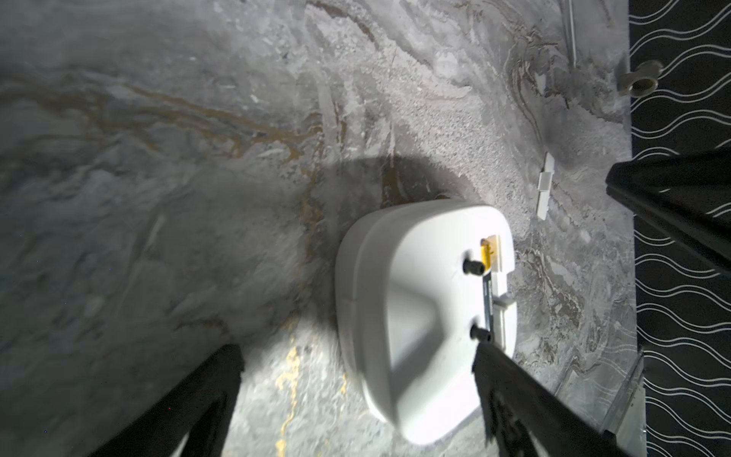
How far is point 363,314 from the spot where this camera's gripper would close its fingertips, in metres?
0.015

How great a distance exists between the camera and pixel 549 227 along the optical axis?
0.791ft

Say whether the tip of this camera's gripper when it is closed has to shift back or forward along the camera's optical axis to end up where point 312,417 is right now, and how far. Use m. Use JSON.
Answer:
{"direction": "forward", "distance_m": 0.020}

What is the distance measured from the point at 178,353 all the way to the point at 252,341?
2.4 cm

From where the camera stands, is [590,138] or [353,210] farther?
[590,138]

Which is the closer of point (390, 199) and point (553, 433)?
point (553, 433)

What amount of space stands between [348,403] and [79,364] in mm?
102

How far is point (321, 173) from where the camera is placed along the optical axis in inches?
4.52

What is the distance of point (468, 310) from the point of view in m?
0.114

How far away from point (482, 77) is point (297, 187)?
15.5cm

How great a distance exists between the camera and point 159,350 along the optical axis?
0.085m

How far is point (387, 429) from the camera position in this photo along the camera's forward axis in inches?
5.47

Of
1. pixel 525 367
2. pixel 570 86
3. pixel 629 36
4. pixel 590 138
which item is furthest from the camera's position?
pixel 629 36

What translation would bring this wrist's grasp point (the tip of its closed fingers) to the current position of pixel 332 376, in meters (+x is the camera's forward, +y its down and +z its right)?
(0.025, 0.020, -0.013)

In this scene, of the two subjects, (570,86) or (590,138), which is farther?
(590,138)

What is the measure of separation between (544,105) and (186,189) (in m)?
0.280

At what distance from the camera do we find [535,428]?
0.066 metres

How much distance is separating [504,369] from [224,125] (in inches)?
4.79

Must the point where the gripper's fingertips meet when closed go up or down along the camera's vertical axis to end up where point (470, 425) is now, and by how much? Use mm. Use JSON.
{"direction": "down", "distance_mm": 86}

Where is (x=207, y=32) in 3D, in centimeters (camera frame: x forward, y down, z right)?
(9.1, -6.1, -5.4)

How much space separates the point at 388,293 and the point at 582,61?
35.1 cm

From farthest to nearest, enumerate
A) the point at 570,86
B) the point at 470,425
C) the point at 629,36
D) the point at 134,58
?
the point at 629,36
the point at 570,86
the point at 470,425
the point at 134,58

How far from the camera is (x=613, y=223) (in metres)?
0.350

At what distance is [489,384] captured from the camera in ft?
0.288

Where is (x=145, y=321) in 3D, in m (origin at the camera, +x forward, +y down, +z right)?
(0.083, 0.032, -0.070)

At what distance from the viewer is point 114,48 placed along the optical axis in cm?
7.8

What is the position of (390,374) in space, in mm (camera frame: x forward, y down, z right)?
(91, 53, 11)
